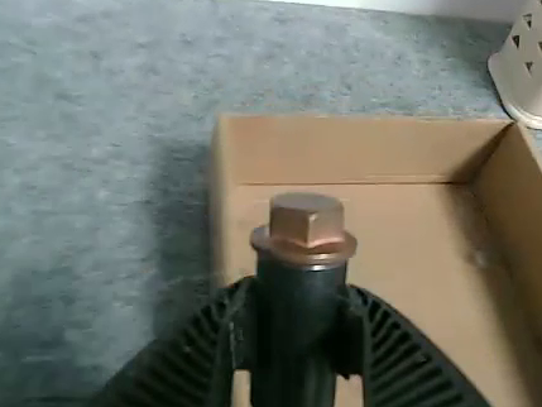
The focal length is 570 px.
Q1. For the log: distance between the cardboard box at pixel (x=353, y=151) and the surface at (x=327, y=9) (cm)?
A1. About 16.6cm.

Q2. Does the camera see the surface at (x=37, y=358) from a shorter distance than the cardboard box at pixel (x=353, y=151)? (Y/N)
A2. Y

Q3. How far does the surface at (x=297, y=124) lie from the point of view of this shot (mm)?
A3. 257mm, roughly.

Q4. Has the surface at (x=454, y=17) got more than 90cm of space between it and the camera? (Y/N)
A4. N

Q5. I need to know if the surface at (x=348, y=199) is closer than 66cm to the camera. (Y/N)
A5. Y

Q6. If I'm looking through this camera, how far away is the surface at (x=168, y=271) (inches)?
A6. Roughly 10.1in.

